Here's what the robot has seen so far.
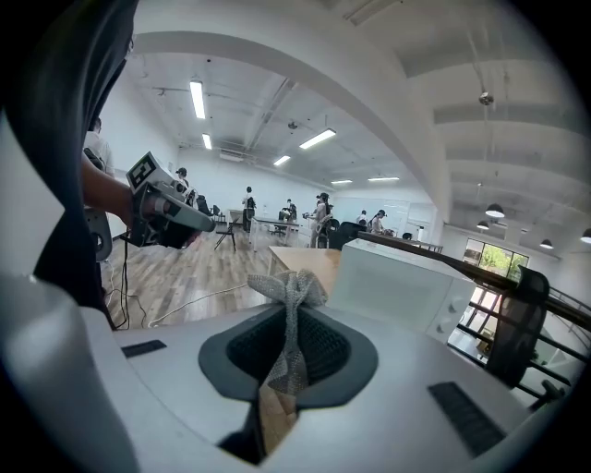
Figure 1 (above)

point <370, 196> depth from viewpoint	17.7 feet
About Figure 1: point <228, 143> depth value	14.5 feet
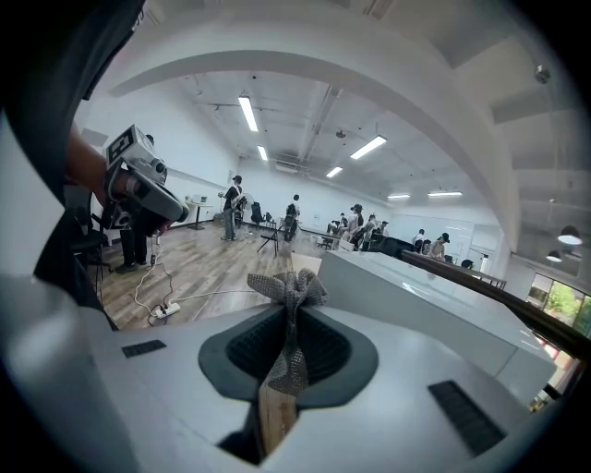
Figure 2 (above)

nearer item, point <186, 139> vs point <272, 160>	point <186, 139>
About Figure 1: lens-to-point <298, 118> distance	9.8 feet
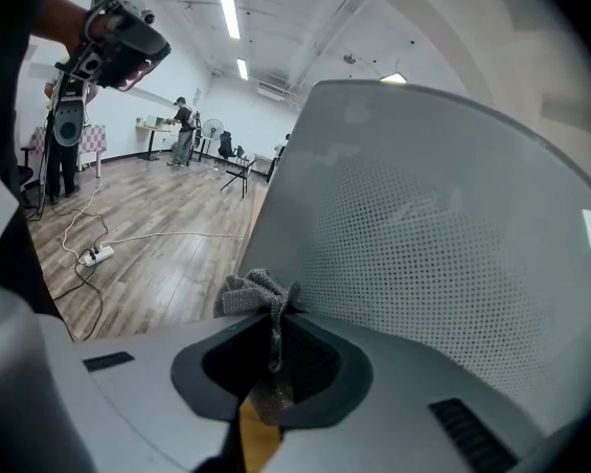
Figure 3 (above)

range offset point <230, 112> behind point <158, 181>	7.1 feet
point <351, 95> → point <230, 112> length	19.8 feet
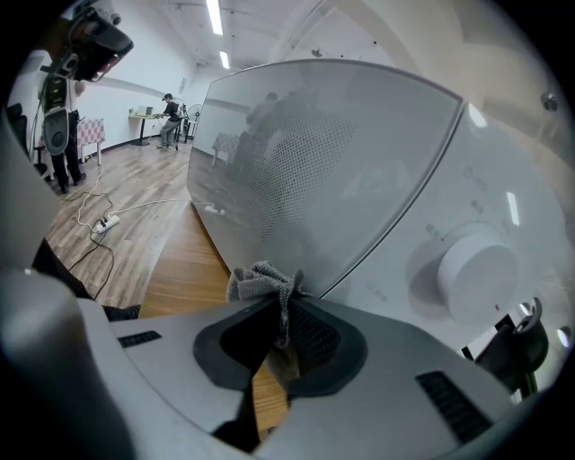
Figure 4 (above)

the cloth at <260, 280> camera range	0.3 feet
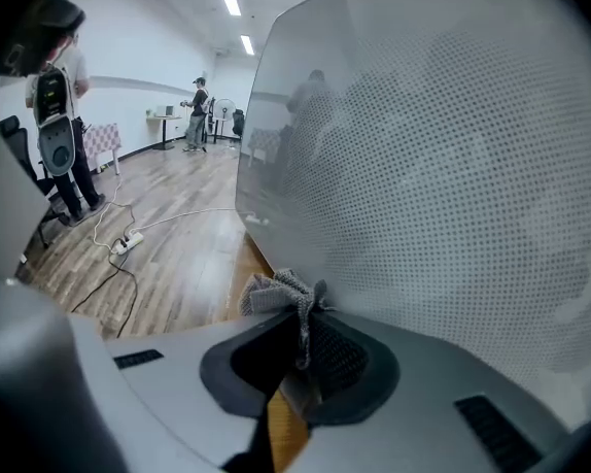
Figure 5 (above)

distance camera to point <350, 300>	0.3 feet
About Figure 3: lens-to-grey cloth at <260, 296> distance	0.3 feet
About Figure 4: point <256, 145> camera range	0.4 feet
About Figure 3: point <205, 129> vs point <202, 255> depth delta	9.2 feet
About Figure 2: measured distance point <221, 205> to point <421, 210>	26.0 feet
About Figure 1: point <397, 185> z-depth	14.9 feet
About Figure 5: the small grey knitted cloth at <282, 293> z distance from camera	0.3 feet
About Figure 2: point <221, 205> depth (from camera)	16.8 feet
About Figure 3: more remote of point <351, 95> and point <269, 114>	point <269, 114>
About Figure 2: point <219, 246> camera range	9.2 feet
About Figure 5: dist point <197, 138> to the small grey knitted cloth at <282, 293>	17.7 feet
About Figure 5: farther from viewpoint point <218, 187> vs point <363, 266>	point <218, 187>
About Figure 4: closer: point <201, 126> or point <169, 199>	point <201, 126>
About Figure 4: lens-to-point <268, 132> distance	0.4 feet
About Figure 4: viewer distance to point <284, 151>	0.3 feet
